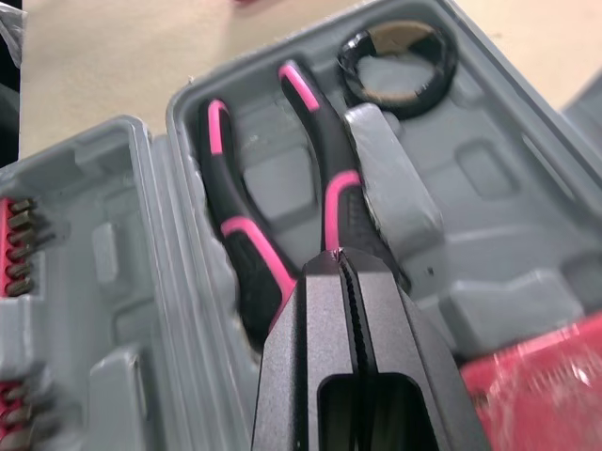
distance from camera to the spot at (531,223)?

4.4 in

distance from camera to the spot at (121,73)?

7.9 in

distance from camera to the spot at (317,144)?

5.2 in

distance from camera to the spot at (35,158)?

6.0 in

distance from camera to the spot at (262,191)?

5.7 in

distance from camera to the spot at (351,125)?

5.2 in

What's the depth to the spot at (375,35)?

5.9 in

